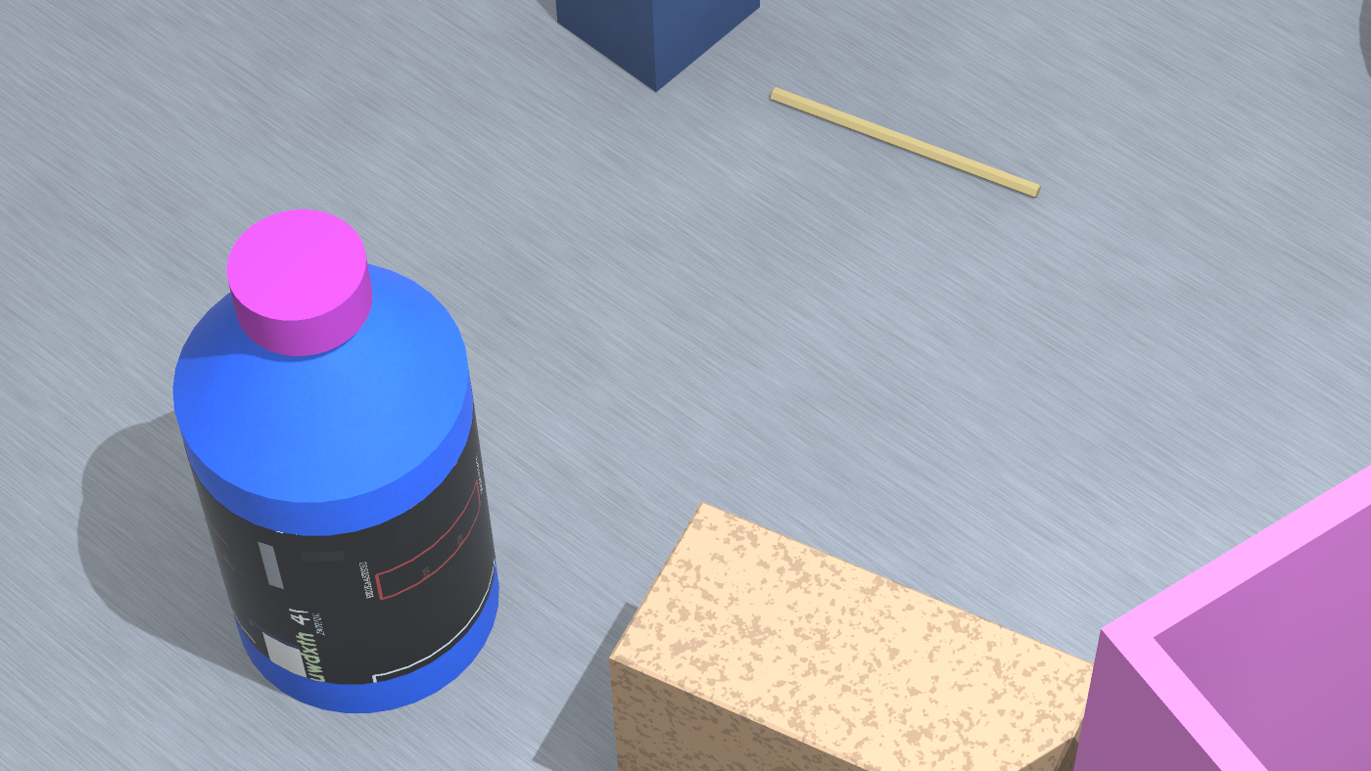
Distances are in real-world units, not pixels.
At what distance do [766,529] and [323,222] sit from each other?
0.123 m

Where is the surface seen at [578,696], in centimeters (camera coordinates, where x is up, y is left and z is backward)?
(-7.7, 2.7, -72.8)

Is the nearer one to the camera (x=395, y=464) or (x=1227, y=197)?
(x=395, y=464)

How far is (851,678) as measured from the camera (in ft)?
2.121

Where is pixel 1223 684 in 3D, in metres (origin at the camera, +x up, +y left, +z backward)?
(-0.059, -0.107, -0.581)

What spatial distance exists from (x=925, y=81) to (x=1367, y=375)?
0.153 m

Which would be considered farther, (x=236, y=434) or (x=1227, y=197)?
(x=1227, y=197)

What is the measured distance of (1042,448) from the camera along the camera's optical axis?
30.20 inches

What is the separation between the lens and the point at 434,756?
71.9 centimetres

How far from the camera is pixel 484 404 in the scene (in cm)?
77.9

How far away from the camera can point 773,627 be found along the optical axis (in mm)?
654

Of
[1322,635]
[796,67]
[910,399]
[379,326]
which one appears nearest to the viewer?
[1322,635]

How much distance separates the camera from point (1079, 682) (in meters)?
0.645

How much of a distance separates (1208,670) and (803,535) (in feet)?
0.648

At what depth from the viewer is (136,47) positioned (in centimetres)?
85.3

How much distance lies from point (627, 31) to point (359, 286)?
0.728ft

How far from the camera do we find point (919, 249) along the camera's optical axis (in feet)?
2.641

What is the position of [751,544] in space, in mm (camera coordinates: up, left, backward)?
(-36, -15, -667)

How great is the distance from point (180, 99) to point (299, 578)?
21.7 centimetres

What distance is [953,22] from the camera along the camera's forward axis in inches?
33.54

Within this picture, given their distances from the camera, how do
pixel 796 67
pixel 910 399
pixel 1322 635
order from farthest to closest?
pixel 796 67, pixel 910 399, pixel 1322 635

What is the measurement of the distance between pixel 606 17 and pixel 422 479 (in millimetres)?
218

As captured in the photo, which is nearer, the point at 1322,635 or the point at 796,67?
the point at 1322,635
